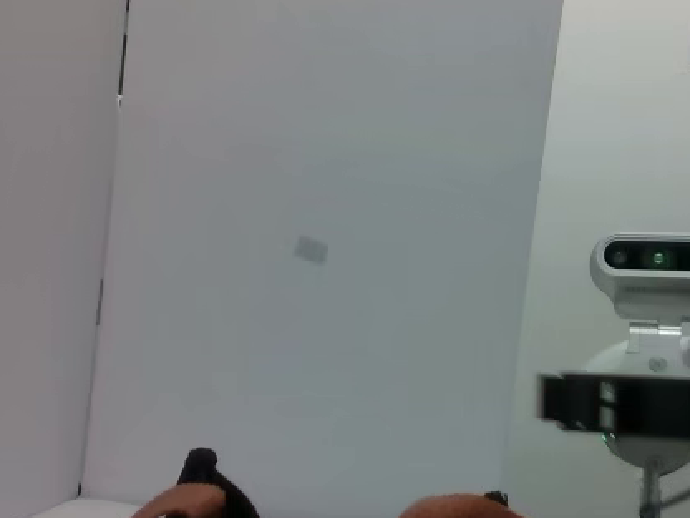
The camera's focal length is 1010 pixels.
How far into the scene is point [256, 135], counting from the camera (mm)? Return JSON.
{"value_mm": 982}
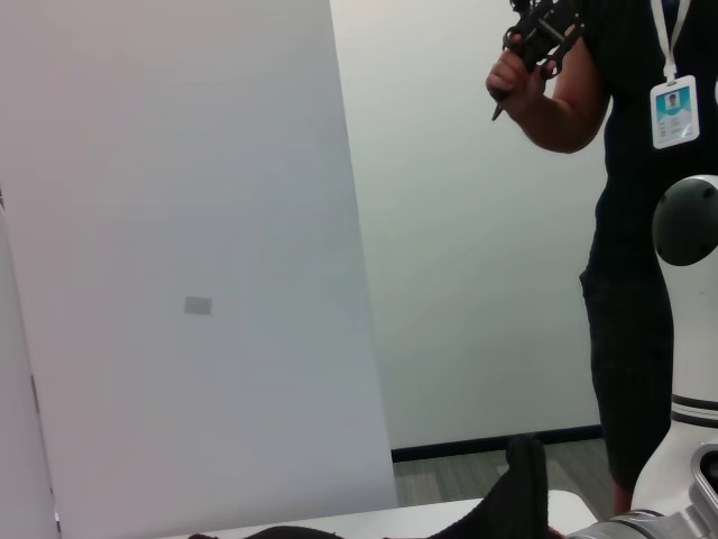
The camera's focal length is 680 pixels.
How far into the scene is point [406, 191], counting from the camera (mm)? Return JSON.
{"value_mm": 2599}
